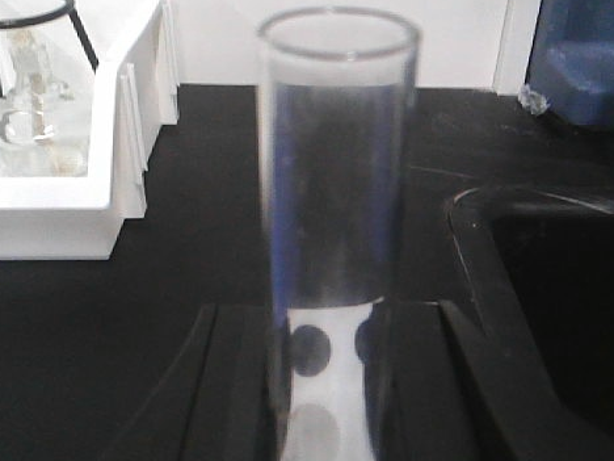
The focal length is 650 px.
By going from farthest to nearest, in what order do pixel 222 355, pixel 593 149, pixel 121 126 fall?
pixel 593 149 > pixel 121 126 > pixel 222 355

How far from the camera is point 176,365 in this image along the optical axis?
95 millimetres

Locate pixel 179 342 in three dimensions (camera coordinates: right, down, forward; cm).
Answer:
(-6.6, 5.8, 34.6)

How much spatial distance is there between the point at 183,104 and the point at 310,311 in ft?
1.685

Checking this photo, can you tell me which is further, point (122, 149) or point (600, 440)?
point (122, 149)

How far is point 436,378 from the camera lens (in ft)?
0.299

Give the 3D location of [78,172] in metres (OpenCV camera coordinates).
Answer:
(-0.157, -0.040, 0.452)

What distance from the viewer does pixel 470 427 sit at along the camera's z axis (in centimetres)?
8.4

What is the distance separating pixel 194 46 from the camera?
59.7 centimetres

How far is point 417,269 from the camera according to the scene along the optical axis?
1.291 feet

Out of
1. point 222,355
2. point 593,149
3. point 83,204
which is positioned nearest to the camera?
point 222,355

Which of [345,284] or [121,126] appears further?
[121,126]

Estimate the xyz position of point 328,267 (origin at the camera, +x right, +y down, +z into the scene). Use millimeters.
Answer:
(3, 5, 91)

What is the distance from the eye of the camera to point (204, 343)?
100 millimetres

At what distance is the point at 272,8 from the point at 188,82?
0.359ft

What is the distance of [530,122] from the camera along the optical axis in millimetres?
555

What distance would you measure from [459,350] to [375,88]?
0.040 metres

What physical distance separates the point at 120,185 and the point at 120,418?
13.9cm

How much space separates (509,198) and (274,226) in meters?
0.398

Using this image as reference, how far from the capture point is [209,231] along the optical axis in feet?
1.392

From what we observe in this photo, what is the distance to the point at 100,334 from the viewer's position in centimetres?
35.2

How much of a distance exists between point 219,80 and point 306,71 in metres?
0.558

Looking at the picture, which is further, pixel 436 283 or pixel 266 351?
pixel 436 283
